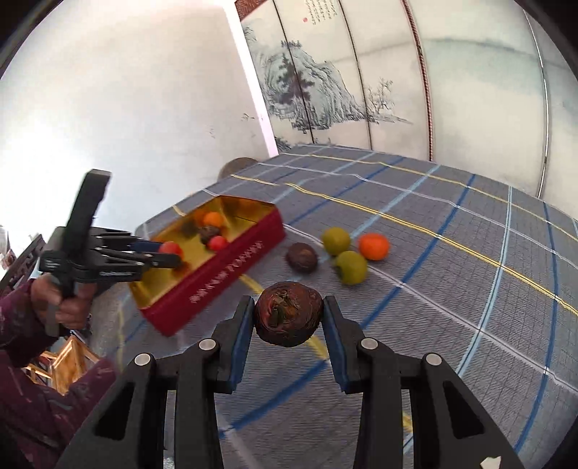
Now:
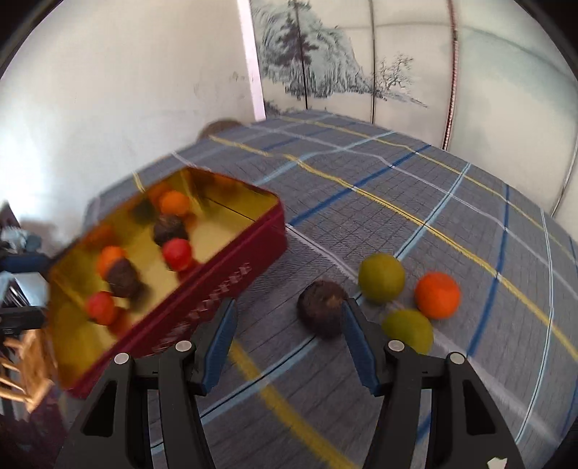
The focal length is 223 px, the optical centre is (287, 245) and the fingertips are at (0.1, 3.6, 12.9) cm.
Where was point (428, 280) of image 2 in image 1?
[364, 237]
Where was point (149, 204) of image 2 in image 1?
[194, 221]
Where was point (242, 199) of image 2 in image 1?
[258, 212]
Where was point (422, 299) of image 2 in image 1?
[362, 249]
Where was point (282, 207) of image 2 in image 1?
[277, 211]
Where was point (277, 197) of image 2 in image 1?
[275, 206]
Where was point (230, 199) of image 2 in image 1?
[250, 214]
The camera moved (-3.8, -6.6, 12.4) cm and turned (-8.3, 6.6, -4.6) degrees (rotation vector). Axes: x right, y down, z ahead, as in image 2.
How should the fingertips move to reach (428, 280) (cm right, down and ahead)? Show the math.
In image 1: (364, 237)
Lens distortion: too large to triangulate
Depth ~ 13.9 cm
Right of the camera ~ 10.4 cm
Down from the camera ~ 2.6 cm
Offset = (right, down, depth) - fingertips = (10.4, 2.6, 13.9) - (0.1, 3.6, 12.9) = (10.3, -1.0, 1.0) cm
Between the fingers? no
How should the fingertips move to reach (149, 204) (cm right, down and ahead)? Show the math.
In image 1: (194, 221)
Lens distortion: too large to triangulate
Depth ~ 24.1 cm
Right of the camera ~ -17.6 cm
Down from the camera ~ -5.2 cm
Offset = (right, down, depth) - fingertips = (-17.6, -5.2, 24.1) - (0.1, 3.6, 12.9) = (-17.7, -8.8, 11.2) cm
Between the fingers? no
